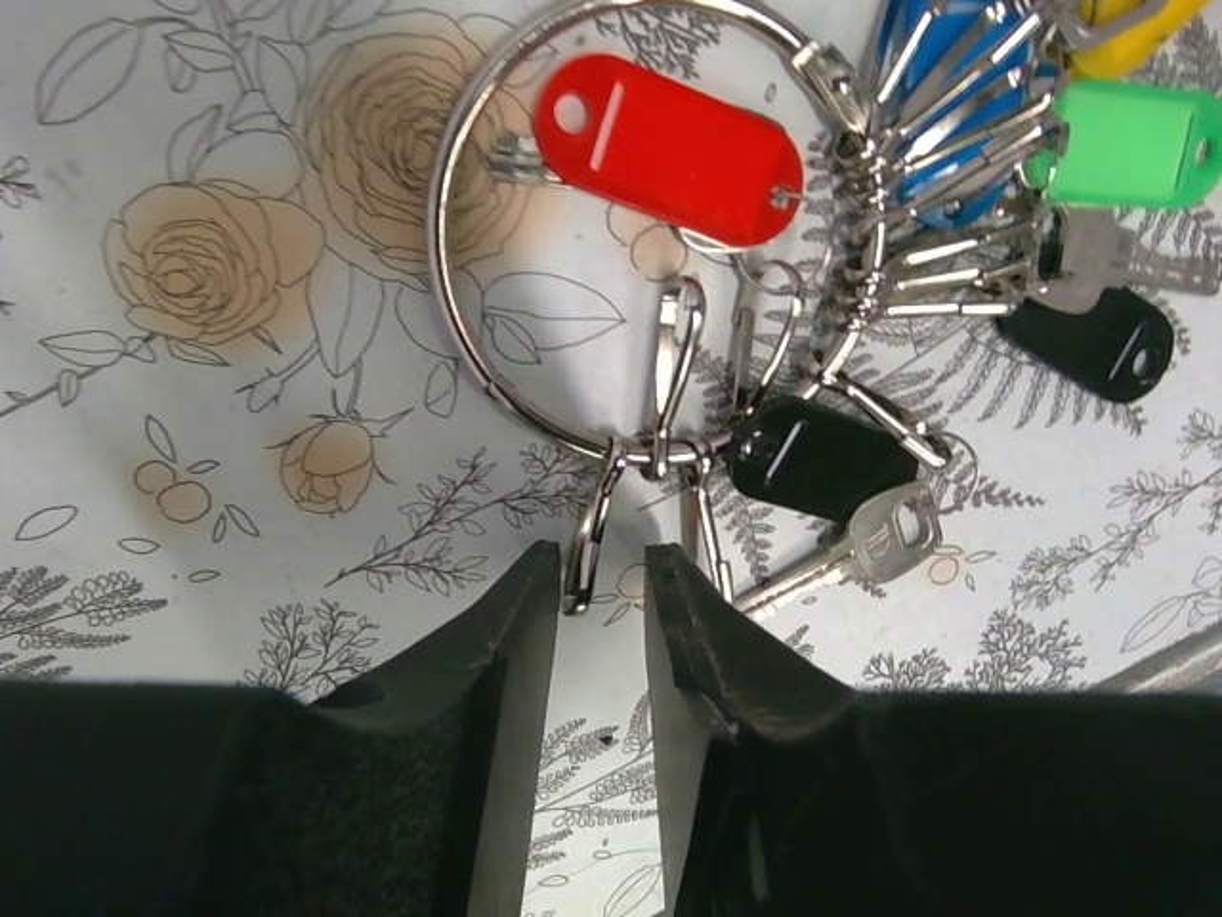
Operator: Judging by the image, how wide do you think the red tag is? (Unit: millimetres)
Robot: My estimate is 21 millimetres.
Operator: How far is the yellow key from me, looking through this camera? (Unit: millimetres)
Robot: About 137 millimetres.
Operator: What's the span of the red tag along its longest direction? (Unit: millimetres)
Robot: I'd put the red tag at 48 millimetres.
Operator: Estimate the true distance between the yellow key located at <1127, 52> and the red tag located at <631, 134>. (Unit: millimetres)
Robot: It's about 96 millimetres.
